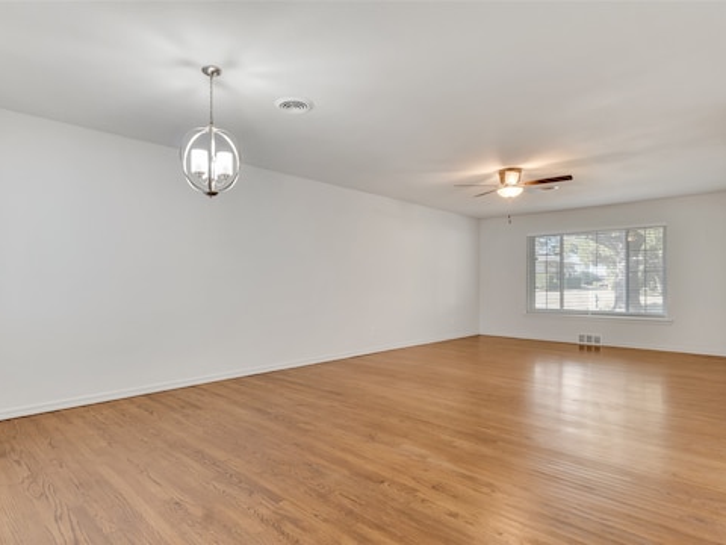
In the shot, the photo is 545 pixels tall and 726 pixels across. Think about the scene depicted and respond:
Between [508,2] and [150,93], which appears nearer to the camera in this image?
[508,2]

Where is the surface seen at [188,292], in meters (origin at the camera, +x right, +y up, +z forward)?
(-1.88, -0.22, 4.47)

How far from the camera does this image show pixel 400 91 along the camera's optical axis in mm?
3199

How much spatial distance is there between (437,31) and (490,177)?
3.59m

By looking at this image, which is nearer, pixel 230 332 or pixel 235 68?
pixel 235 68

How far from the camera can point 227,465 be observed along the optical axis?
8.56 ft

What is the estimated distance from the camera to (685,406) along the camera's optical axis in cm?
422

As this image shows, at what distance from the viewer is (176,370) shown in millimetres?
4371

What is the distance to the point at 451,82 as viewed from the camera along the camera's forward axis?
308 centimetres

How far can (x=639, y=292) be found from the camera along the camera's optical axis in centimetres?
776

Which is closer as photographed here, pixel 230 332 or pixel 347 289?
pixel 230 332

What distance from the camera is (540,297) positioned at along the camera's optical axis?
343 inches

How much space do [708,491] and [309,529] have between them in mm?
2153

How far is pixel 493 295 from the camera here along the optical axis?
30.5 feet

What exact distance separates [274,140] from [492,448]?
3.25m

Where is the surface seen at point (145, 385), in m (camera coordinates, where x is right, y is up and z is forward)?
(-2.16, -1.12, 4.12)

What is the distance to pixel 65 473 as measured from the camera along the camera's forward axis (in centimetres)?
241

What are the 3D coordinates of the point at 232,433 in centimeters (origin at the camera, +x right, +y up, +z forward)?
(-98, -120, 315)

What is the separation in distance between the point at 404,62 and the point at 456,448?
8.33ft

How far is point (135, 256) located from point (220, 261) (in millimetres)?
945

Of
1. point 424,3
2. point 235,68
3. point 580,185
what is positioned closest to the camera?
point 424,3

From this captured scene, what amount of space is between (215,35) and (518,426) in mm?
3428

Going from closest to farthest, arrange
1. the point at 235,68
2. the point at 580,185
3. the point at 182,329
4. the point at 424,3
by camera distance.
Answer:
the point at 424,3 < the point at 235,68 < the point at 182,329 < the point at 580,185
